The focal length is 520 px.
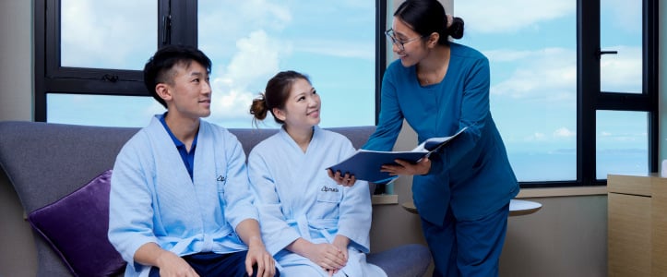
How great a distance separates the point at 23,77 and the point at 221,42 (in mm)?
812

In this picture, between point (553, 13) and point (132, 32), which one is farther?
point (553, 13)

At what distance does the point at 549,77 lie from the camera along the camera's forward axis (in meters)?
3.04

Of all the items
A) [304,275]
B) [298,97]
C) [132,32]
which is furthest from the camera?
[132,32]

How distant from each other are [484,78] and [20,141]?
5.17 feet

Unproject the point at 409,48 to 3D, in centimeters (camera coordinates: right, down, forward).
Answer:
(24, -28, 163)

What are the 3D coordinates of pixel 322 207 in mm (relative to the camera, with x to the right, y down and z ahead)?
(-38, 238, 1808)

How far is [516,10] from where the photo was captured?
2971 millimetres

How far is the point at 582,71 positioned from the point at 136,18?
2.45 m

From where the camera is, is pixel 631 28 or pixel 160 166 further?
pixel 631 28

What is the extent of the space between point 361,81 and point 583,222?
60.6 inches

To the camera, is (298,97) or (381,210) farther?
(381,210)

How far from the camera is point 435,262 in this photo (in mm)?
1884

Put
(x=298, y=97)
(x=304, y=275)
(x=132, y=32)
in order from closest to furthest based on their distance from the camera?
(x=304, y=275) → (x=298, y=97) → (x=132, y=32)

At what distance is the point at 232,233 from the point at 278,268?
0.22m

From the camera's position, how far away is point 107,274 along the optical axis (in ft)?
5.74

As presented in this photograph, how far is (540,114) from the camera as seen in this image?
9.92 ft

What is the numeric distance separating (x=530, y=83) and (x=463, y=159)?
5.11ft

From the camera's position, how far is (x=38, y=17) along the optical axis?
7.07 feet

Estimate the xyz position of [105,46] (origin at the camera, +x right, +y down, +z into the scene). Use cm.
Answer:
(-98, -40, 225)

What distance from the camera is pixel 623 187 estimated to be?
9.04ft

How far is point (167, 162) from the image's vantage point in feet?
5.25

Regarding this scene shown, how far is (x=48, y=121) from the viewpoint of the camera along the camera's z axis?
2.21m
